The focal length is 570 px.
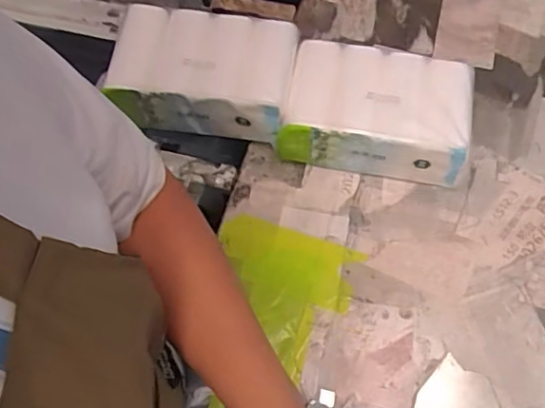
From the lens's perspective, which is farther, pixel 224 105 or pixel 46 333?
pixel 224 105

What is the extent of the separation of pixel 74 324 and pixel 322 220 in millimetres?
417

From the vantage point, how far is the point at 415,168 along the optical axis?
0.646 m

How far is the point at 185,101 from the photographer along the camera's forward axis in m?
0.645

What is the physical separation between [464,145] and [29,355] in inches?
19.13

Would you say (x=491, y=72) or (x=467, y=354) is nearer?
(x=467, y=354)

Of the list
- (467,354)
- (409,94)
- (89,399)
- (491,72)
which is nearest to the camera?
(89,399)

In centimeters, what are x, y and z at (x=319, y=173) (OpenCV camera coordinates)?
(5.7, -3.7, 69.0)

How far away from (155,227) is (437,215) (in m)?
0.372

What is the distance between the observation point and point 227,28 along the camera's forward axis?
0.686 metres

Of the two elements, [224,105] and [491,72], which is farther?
[491,72]

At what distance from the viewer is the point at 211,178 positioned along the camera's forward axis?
2.220ft

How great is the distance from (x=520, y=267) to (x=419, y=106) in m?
0.207

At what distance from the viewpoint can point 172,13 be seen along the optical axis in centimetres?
70.6

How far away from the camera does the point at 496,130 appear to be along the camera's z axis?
709 millimetres

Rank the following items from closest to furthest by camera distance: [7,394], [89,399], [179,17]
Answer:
[7,394] < [89,399] < [179,17]

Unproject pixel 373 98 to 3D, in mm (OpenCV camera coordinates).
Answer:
(113, -119, 637)

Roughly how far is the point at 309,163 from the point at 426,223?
15.5 centimetres

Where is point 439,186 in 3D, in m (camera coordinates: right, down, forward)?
(0.196, -0.020, 0.665)

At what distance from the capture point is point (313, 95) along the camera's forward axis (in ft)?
2.134

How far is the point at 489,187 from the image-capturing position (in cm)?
67.1

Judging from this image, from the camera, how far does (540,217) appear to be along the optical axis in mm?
648

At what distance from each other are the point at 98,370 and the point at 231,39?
479 mm
